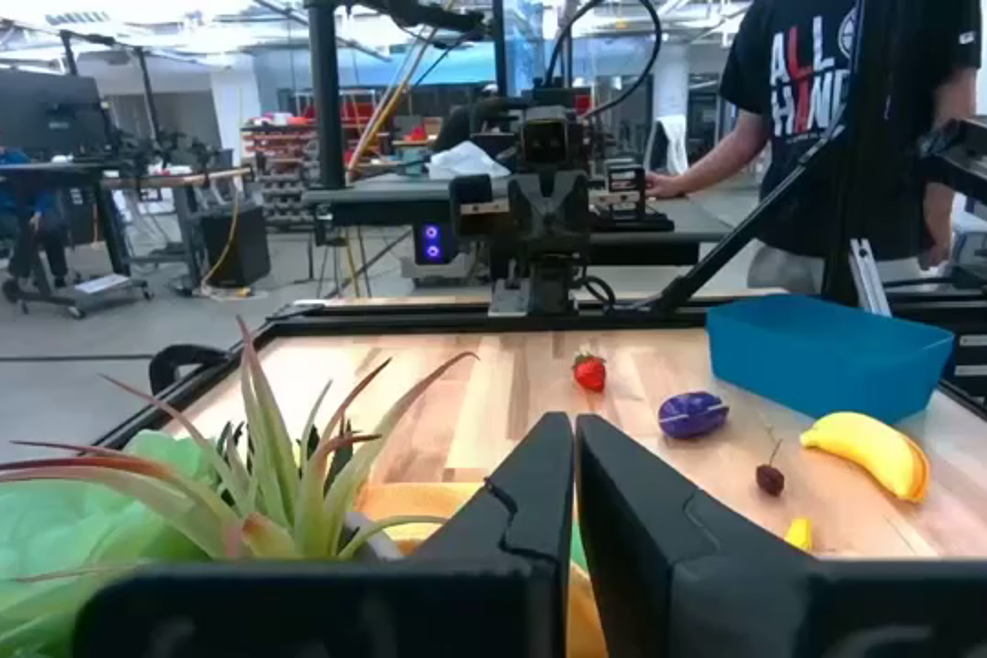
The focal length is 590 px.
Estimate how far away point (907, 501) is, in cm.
43.3
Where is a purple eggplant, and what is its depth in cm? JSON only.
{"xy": [693, 412], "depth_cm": 52.9}
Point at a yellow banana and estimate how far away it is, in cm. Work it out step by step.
Pixel: (849, 435)
Edges: (863, 465), (884, 425)
Apparent span = √((884 - 863)² + (465 - 425)²) = 45 px
Real span ≈ 3.6 cm
Depth = focal length · real span / apparent span = 590 · 3.6 / 45 = 47.2 cm
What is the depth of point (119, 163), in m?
3.557
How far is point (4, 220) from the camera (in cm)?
344.1
